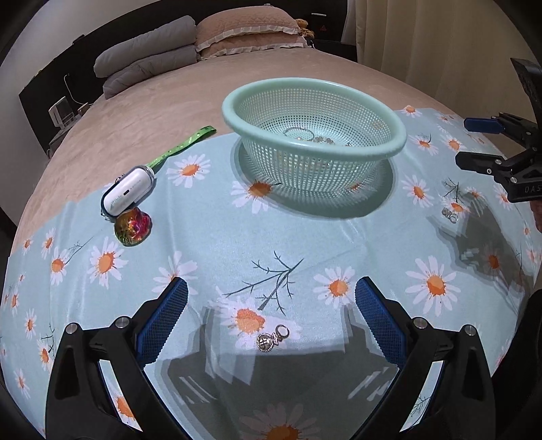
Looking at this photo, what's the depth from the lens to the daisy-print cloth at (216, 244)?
It's 18.7 centimeters away.

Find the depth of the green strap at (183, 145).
27.5 centimeters from the camera.

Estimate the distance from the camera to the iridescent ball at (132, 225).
18.9 centimeters, roughly.

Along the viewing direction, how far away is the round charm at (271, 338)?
Close to 13.7 centimeters.

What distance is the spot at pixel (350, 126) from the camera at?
Close to 27.8 centimeters.

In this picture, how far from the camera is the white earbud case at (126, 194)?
About 21.2 centimeters from the camera.

